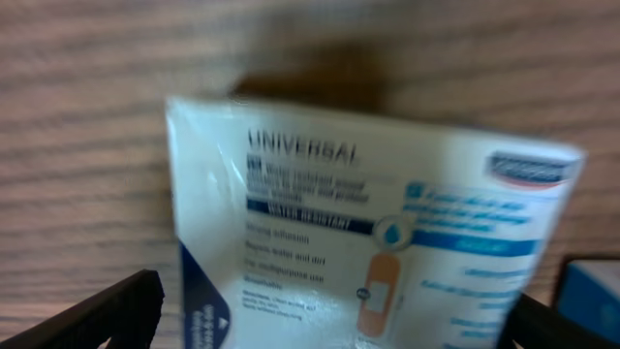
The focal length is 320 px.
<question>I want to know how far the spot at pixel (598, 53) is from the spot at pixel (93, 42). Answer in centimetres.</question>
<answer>14.3 centimetres or so.</answer>
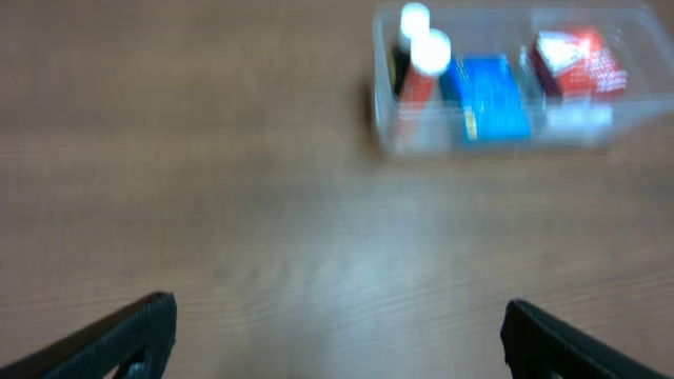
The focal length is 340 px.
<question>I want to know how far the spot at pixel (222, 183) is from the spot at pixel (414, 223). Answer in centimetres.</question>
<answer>21.9 centimetres or so.</answer>
